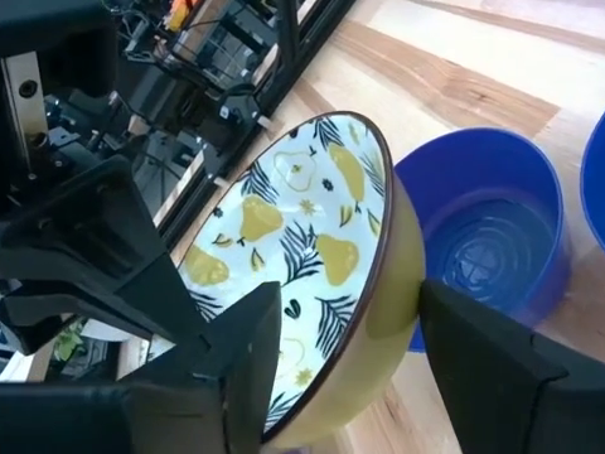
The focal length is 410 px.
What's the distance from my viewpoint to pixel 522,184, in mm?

219 millimetres

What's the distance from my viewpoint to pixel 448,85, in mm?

318 millimetres

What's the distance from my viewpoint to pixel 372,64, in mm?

422 millimetres

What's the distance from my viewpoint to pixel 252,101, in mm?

579 millimetres

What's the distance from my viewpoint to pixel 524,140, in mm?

189 millimetres

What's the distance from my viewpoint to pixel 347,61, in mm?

470 millimetres

